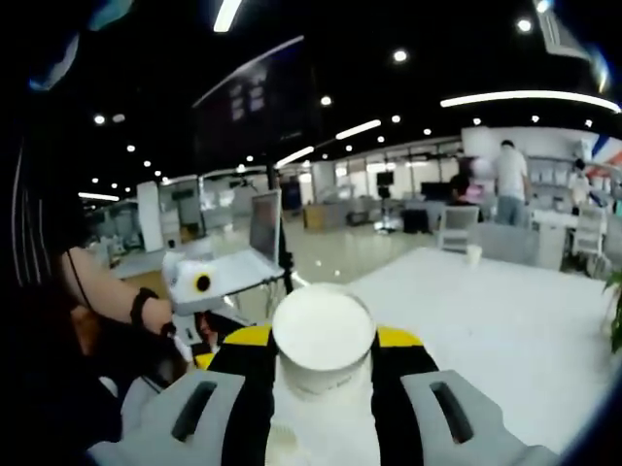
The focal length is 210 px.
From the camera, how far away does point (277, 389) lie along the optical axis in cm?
33.7

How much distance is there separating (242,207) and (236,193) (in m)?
0.40

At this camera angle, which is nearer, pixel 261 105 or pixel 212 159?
pixel 261 105

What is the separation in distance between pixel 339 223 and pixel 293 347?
511.8 cm

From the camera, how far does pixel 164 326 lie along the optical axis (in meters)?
0.20

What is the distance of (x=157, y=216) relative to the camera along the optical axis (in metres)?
4.25

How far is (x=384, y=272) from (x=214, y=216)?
510.7 cm

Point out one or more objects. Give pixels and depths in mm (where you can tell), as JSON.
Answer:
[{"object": "dark ceiling", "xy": [340, 27]}, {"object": "monitor", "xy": [265, 224], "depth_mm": 666}]

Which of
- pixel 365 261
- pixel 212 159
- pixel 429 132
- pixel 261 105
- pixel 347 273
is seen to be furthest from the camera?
pixel 429 132

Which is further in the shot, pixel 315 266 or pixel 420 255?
pixel 315 266

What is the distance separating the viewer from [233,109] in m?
0.55

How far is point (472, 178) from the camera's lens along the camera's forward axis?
7.333 feet

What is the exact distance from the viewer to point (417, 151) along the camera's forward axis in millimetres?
4603

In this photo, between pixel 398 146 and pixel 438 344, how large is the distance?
17.700ft

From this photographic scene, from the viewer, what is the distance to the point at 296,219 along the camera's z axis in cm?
564.3

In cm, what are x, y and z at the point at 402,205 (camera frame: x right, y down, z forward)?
(193.4, -73.9, 461.3)

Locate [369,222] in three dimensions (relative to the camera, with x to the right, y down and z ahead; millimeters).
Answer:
(1225, -344, 5140)

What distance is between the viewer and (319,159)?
540.2 centimetres
